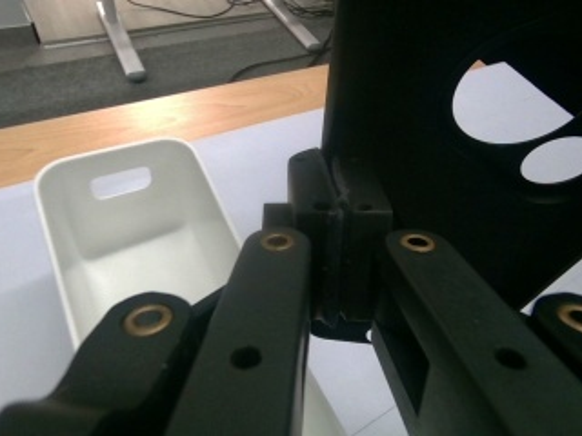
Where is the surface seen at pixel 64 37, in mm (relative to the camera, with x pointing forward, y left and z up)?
(1470, 840, 672)

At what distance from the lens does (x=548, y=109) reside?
54.8cm

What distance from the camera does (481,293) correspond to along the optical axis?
6.5 centimetres

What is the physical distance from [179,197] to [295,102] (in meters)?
0.248

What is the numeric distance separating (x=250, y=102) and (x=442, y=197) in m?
0.386

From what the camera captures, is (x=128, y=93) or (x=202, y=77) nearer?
(x=128, y=93)

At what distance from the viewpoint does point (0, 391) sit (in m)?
0.247

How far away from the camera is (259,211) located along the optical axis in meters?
0.362

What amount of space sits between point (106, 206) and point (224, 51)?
4.936ft

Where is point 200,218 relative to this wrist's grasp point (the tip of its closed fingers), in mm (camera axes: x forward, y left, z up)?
(198, 76, -5)

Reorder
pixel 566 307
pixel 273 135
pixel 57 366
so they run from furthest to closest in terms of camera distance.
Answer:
pixel 273 135
pixel 57 366
pixel 566 307

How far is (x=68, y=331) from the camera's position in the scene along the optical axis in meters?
0.275

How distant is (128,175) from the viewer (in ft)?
1.181

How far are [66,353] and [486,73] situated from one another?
0.622 meters

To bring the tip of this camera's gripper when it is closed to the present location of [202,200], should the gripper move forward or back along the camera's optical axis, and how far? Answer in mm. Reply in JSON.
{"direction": "forward", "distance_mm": 176}

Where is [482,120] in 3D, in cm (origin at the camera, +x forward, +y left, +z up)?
(50.5, -24.9, 12.6)

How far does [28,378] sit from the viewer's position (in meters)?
0.254

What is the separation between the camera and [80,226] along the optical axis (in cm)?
28.2

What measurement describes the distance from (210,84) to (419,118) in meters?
1.486

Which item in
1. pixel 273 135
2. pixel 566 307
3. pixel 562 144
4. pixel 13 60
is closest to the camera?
pixel 566 307

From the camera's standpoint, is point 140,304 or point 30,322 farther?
point 30,322

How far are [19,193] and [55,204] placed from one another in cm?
11.8

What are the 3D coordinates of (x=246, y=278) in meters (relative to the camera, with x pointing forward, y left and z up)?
(0.070, 0.008, -0.011)

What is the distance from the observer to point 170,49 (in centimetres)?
156.8

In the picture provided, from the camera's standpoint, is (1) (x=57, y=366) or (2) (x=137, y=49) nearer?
(1) (x=57, y=366)

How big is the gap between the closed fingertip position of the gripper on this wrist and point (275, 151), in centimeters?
31.1

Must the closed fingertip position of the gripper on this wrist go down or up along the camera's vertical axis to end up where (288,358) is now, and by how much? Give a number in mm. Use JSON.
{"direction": "down", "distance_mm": 24}
